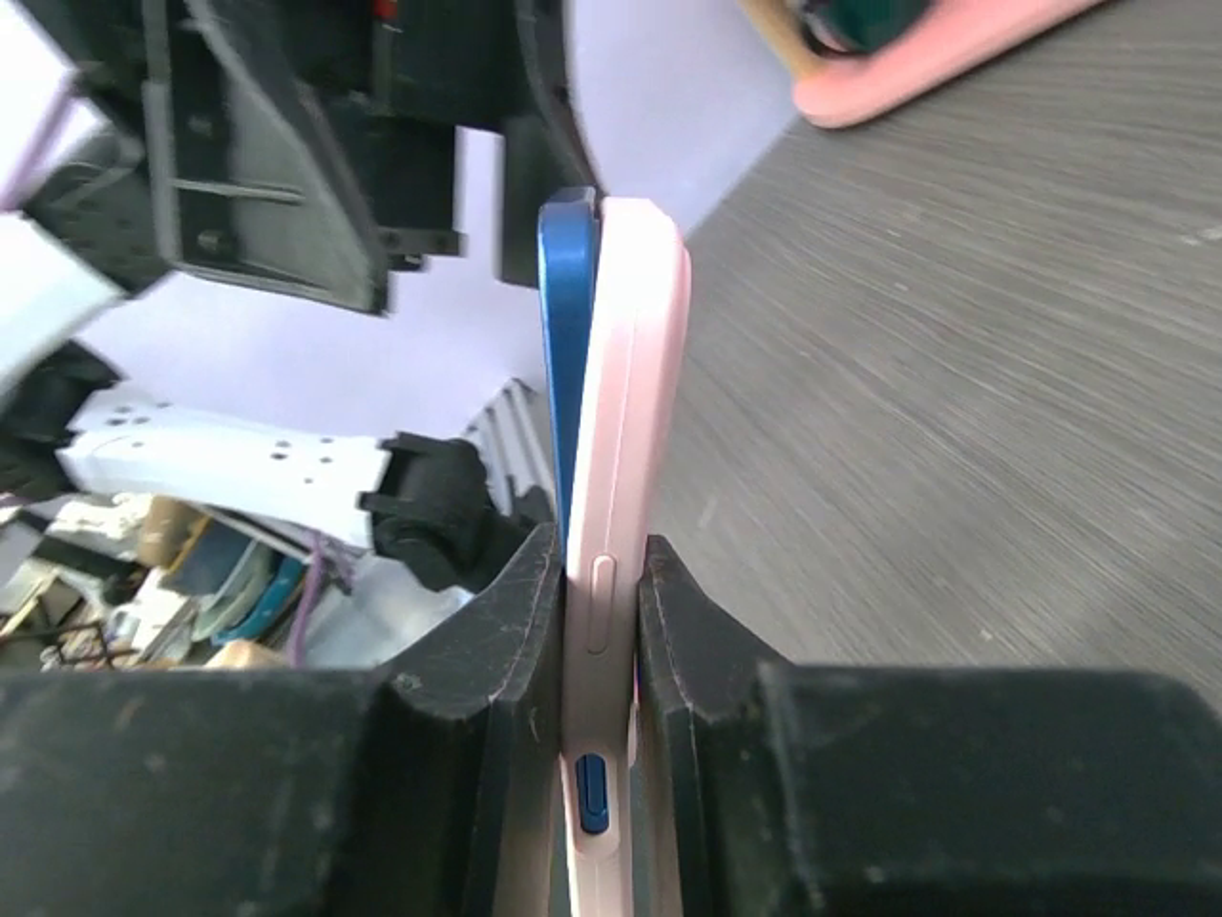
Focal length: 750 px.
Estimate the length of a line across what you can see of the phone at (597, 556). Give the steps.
True size ≈ 1.2 cm
Opposite edges: (565, 553), (643, 561)
Size in pixels = √((643 - 565)² + (561 - 553)²) = 78 px
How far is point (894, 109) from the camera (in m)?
0.577
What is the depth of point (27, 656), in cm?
279.4
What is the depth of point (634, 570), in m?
0.113
